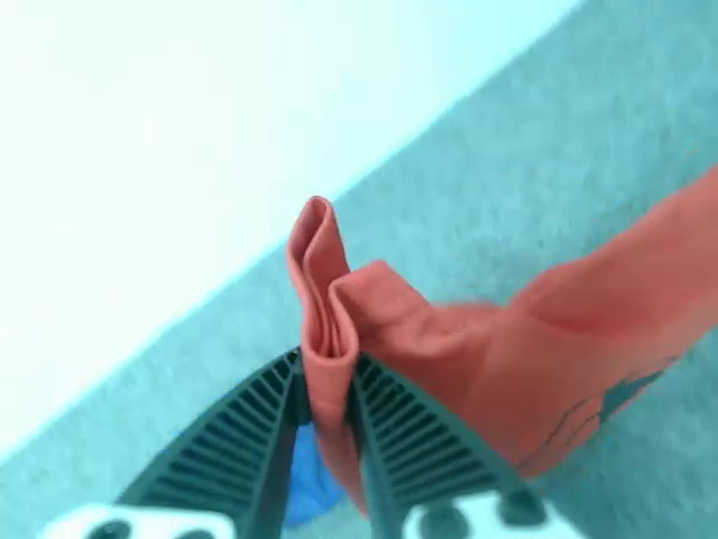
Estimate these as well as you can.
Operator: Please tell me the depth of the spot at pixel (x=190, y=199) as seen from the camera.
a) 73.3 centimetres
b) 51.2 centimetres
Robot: b
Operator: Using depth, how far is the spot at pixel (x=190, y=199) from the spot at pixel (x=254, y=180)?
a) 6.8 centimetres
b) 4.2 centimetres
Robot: a
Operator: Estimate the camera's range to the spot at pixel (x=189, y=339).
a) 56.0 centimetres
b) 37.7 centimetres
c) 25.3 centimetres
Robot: a
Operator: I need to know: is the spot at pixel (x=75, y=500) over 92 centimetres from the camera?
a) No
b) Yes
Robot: a
